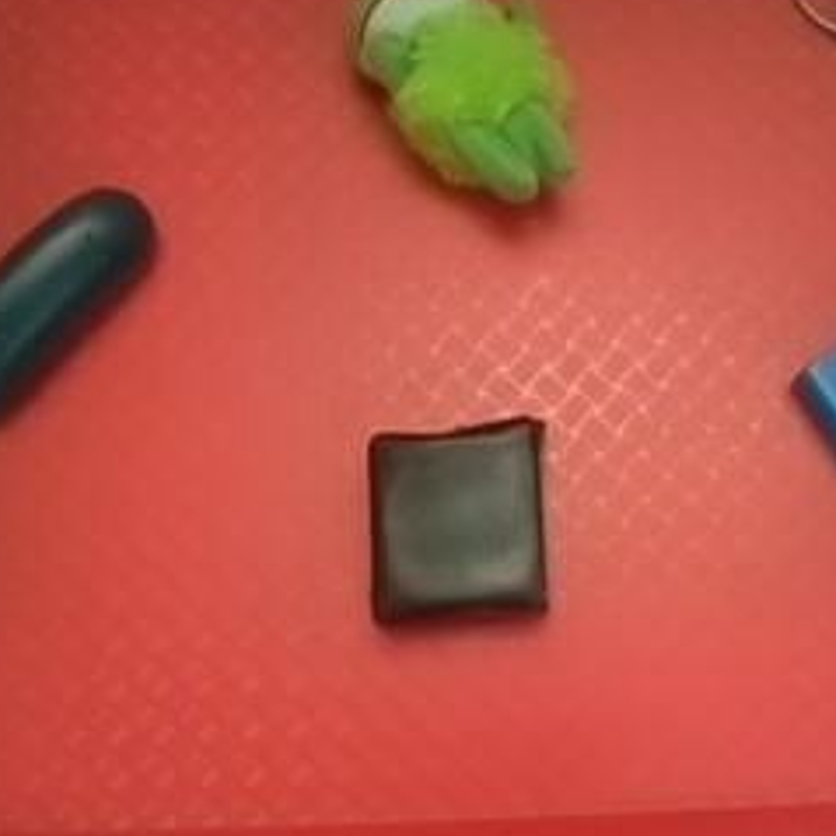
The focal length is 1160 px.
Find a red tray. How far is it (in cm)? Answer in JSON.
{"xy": [554, 809], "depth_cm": 28.5}
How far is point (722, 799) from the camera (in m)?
0.286
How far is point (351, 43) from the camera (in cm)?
27.9
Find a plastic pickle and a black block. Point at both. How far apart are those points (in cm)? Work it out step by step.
Plastic pickle: pixel (36, 306), depth ≈ 27.6 cm
Black block: pixel (459, 522), depth ≈ 27.7 cm
Offset across the image ≈ 11.6 cm
Depth offset = 27.7 - 27.6 = 0.1 cm
Straight-line distance = √(offset across the image² + depth offset²) = √(11.6² + 0.1²) = 11.6 cm
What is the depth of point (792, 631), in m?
0.290
